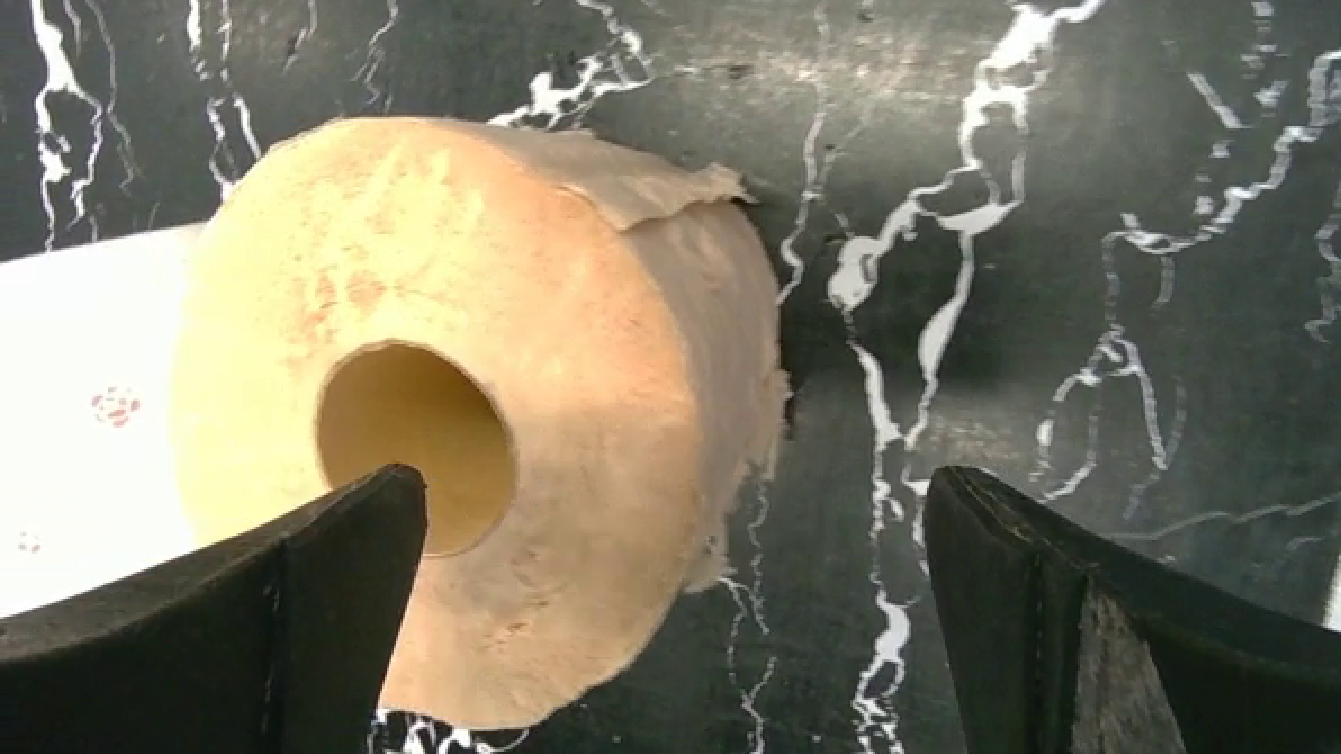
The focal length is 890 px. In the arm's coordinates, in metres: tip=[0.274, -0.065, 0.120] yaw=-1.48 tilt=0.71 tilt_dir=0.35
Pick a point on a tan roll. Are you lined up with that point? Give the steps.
Tan roll: pixel (527, 316)
Where the gripper would land if lowered straight down: (677, 477)
Offset right in the image ≈ -0.026 m
Offset up in the image ≈ 0.026 m
Image right, in the arm's axes = (cos(yaw), sin(yaw)) = (cos(-1.48), sin(-1.48)) = (0.091, -0.996)
Image up, in the arm's axes = (-sin(yaw), cos(yaw)) = (0.996, 0.091)
Move = offset right · image right + offset up · image up = -0.026 · (0.091, -0.996) + 0.026 · (0.996, 0.091) = (0.024, 0.028) m
Goal = tip + move = (0.274, -0.065) + (0.024, 0.028) = (0.298, -0.037) m
Distance to move = √(0.024² + 0.028²) = 0.037 m
Lined up (within 0.02 m)? 0.037 ≥ 0.02, so no
